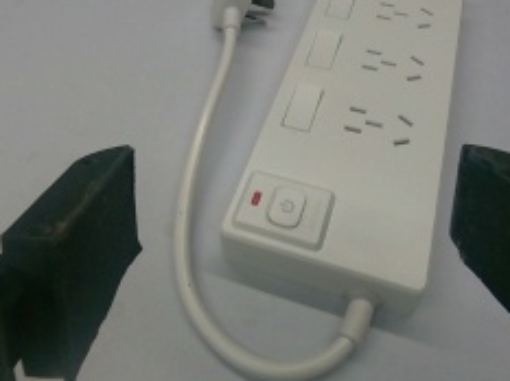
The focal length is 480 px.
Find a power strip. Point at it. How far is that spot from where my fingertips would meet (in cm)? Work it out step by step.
Where the fingertips would meet: pixel (288, 174), depth ~ 11.2 cm
Power strip: pixel (357, 114), depth ~ 23.5 cm
Ahead = object depth - fingertip depth = 23.5 - 11.2 = 12.3 cm
Right of the fingertips ~ 4.4 cm
Down from the fingertips ~ -2.2 cm
Distance = sqrt(ahead**2 + right**2 + down**2) = sqrt(12.3**2 + 4.4**2 + (-2.2)**2) = 13.2 cm
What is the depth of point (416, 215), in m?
0.20
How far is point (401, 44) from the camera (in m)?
0.26
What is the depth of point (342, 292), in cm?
19.8
